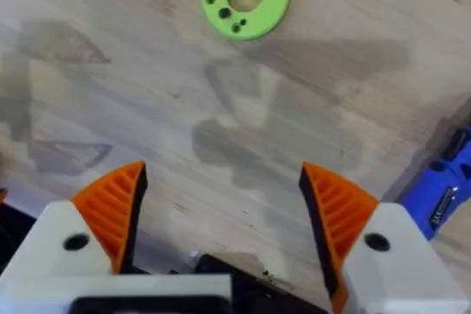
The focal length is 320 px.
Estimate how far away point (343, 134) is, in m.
0.36
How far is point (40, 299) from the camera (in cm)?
9.4
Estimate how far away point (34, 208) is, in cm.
43.5
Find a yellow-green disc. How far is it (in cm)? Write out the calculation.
Location: (245, 13)
Edge pixels: (208, 20), (280, 20)
Size in the image = 280 - 208 = 72 px
Physical size ≈ 7.3 cm
Depth = focal length × physical size / size in the image = 320 × 7.3 / 72 = 32.4 cm
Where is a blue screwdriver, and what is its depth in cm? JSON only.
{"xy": [450, 178], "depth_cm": 32.7}
